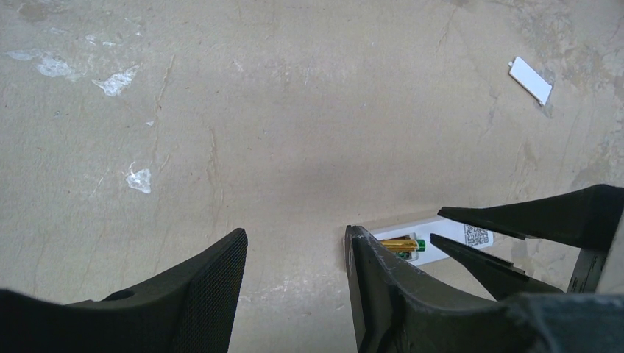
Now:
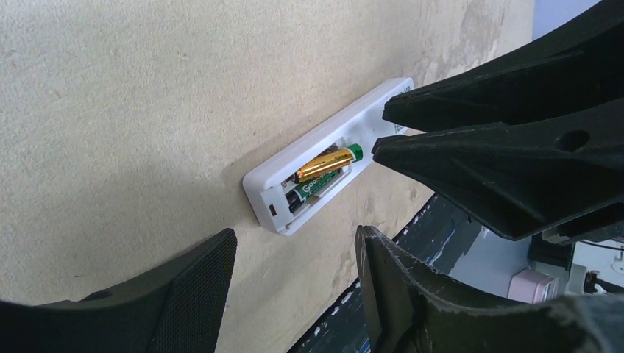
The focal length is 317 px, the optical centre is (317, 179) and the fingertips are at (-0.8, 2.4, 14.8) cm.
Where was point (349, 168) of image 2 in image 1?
[417, 255]
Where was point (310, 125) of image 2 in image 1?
[398, 222]
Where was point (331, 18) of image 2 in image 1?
[428, 161]
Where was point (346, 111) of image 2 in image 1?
[427, 219]
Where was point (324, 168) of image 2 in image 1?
[394, 246]
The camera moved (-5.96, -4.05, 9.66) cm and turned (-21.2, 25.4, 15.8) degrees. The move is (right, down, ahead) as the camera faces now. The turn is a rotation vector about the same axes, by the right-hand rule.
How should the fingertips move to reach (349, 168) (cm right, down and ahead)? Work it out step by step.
Match in image 1: (417, 255)
Lens distortion: small
With the camera's turn undone = (417, 255) rotated by (21.2, -25.4, -15.8) degrees = (273, 126)
Shift in x = 273 - 349 = -76 px
Pixels from centre = 273 - 317 = -44 px
Depth = (focal length · move right - pixels from centre · move ahead) / shift = (317 · (-5.96) - (-44) · 9.66) / (-76) = (-1889.32 - (-425.04)) / (-76) = -1464.28 / (-76) = 19.3 cm
Right of the camera = (x - centre x) · depth / focal length = (349 - 317) · 19.3 / 317 = 1.9 cm
Down from the camera = (y - centre y) · depth / focal length = (168 - 179) · 19.3 / 317 = -0.7 cm
From the fingertips = (right, down, depth) - fingertips = (1.9, -0.7, 19.3) - (-0.8, 2.4, 14.8) = (2.7, -3.1, 4.5) cm
Between the fingers? no
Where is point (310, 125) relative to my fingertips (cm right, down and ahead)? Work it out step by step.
Match in image 1: (398, 222)
Lens distortion: small
With the camera's turn undone = (398, 222) rotated by (21.2, -25.4, -15.8) degrees = (247, 99)
Shift in x = 247 - 310 = -63 px
Pixels from centre = 247 - 317 = -70 px
Depth = (focal length · move right - pixels from centre · move ahead) / shift = (317 · (-5.96) - (-70) · 9.66) / (-63) = (-1889.32 - (-676.2)) / (-63) = -1213.12 / (-63) = 19.3 cm
Right of the camera = (x - centre x) · depth / focal length = (310 - 317) · 19.3 / 317 = -0.4 cm
Down from the camera = (y - centre y) · depth / focal length = (125 - 179) · 19.3 / 317 = -3.3 cm
From the fingertips = (right, down, depth) - fingertips = (-0.4, -3.3, 19.3) - (-0.8, 2.4, 14.8) = (0.4, -5.7, 4.5) cm
Between the fingers? no
